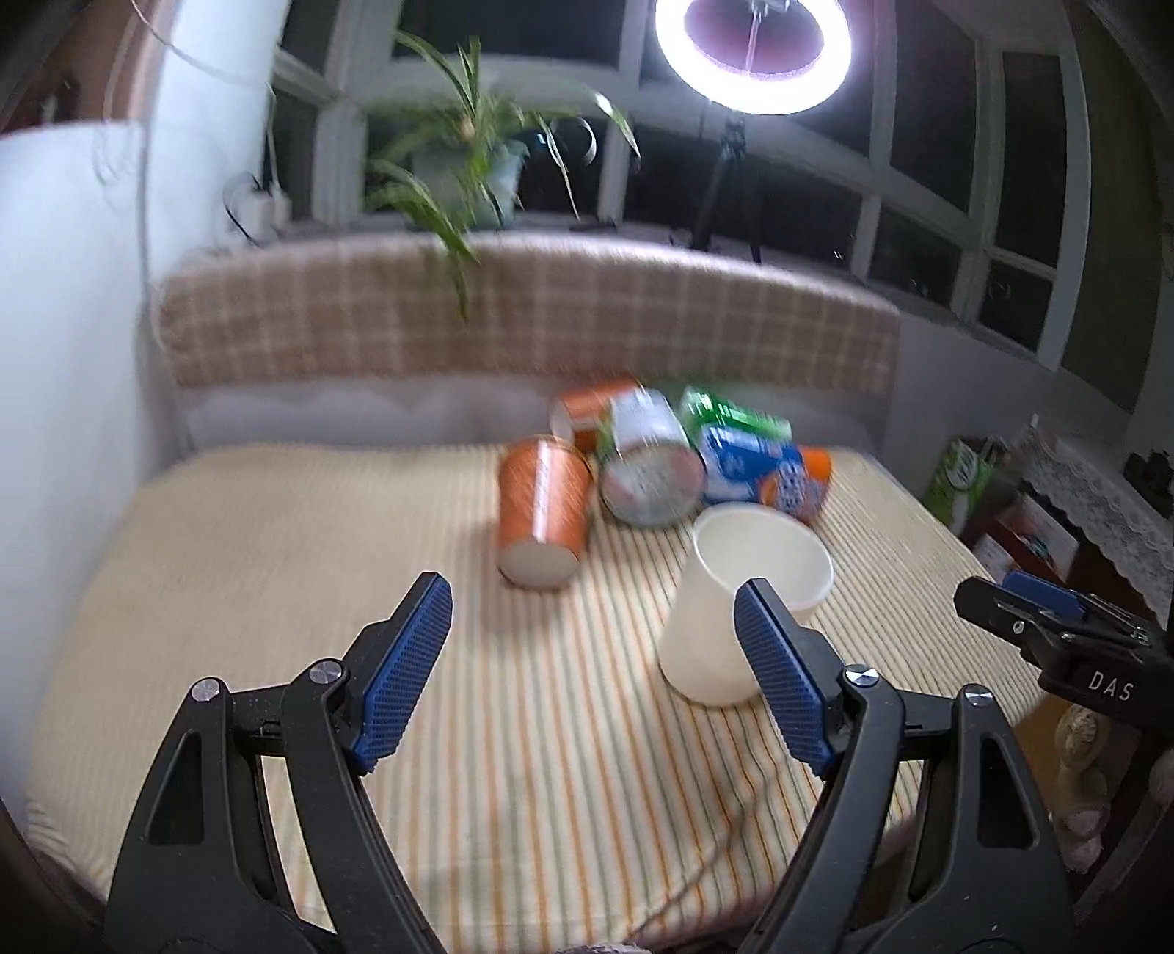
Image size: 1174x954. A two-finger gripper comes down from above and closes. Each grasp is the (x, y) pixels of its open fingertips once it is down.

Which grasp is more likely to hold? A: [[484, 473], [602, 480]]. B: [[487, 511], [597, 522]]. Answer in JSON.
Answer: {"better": "B", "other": "blocked"}

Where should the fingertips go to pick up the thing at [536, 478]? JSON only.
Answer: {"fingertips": [[483, 510], [602, 520]]}

